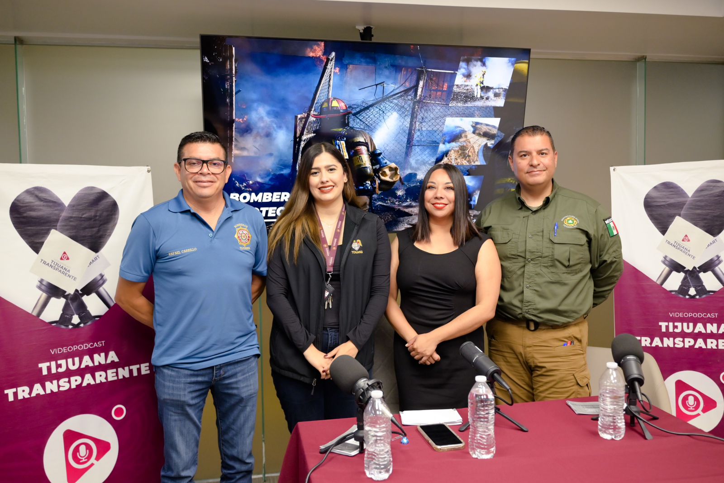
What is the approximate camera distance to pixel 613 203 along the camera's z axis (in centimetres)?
336

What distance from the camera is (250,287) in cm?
235

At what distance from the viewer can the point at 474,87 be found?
344 cm

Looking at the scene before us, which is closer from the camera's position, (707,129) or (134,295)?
(134,295)

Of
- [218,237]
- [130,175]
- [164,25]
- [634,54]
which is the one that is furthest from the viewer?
[634,54]

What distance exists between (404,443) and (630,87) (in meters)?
3.50

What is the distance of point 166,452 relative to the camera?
2.28 metres

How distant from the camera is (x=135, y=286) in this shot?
232 cm

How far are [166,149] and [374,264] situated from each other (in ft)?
6.18

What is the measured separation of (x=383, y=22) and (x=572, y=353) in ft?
7.42

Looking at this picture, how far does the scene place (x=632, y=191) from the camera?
3.34 m

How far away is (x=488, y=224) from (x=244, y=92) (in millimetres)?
1649

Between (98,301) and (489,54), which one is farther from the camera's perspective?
(489,54)

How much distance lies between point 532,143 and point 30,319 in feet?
8.41

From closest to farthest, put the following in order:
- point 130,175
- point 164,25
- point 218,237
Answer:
1. point 218,237
2. point 130,175
3. point 164,25

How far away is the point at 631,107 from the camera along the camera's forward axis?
3.99m

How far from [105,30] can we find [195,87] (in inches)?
24.1

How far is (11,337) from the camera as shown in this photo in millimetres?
2443

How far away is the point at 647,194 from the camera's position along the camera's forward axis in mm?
3318

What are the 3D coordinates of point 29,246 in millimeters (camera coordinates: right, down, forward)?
(-1572, 22, 2477)

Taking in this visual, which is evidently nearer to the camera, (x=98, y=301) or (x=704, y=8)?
(x=98, y=301)

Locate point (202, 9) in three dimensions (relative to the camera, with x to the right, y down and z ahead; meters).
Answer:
(-0.93, -1.35, 3.05)

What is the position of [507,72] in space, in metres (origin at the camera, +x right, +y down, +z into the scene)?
(0.95, -1.11, 3.43)
